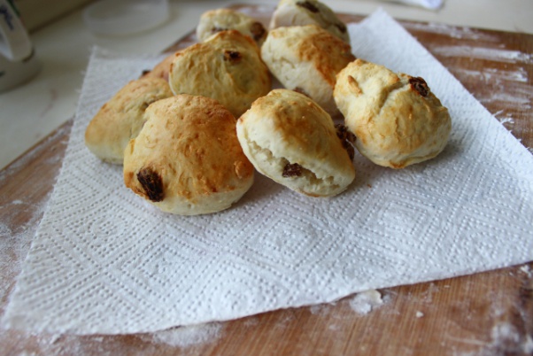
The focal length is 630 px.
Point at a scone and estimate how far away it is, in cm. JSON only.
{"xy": [188, 157], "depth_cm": 30.5}
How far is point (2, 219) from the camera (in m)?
0.330
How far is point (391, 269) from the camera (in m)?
0.277
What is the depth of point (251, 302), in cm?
27.0
